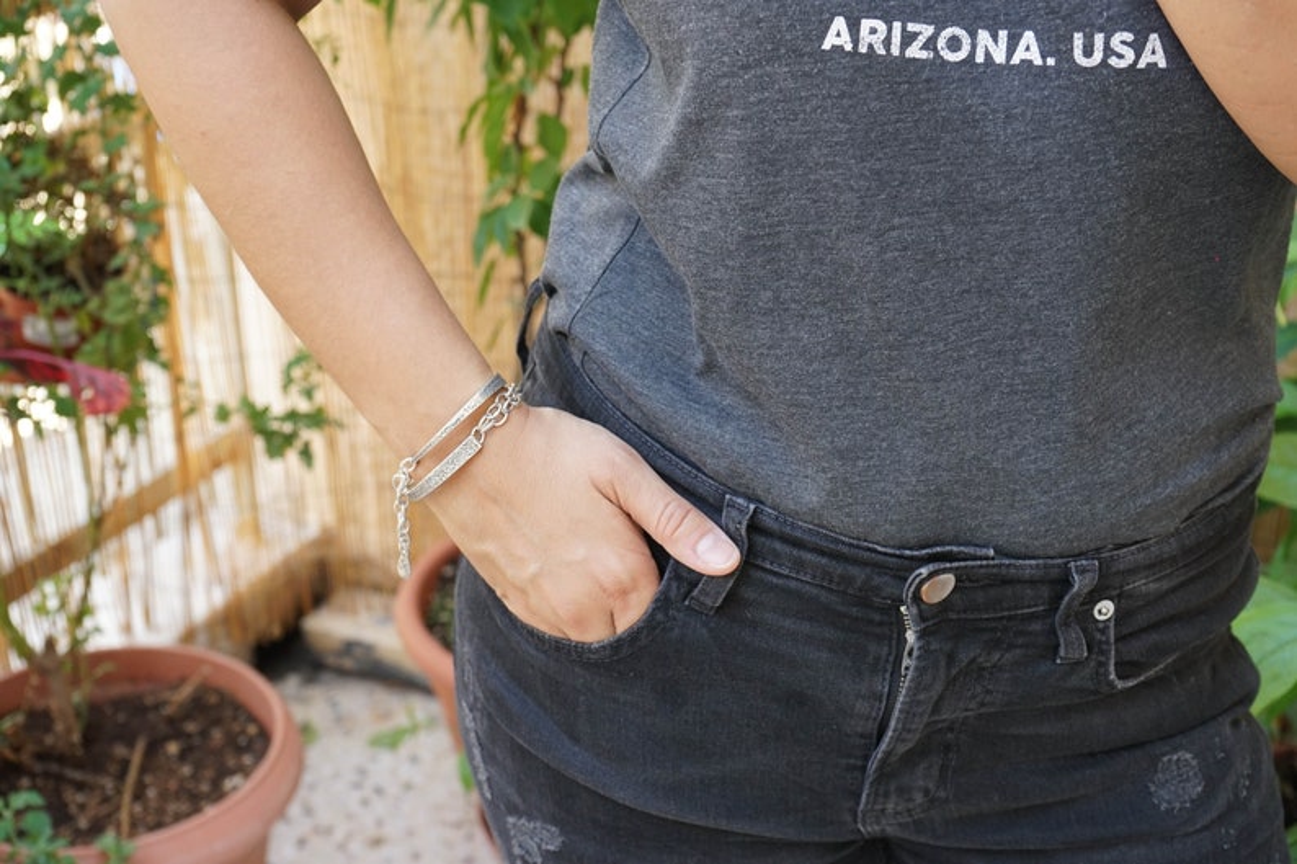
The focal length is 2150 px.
<question>how long the belt loop at pixel (740, 539) is?</question>
<answer>5.4 centimeters</answer>
<question>Please estimate the real-world length of the jeans waistband, taking its longest visible dimension.</question>
<answer>32.9 centimeters</answer>
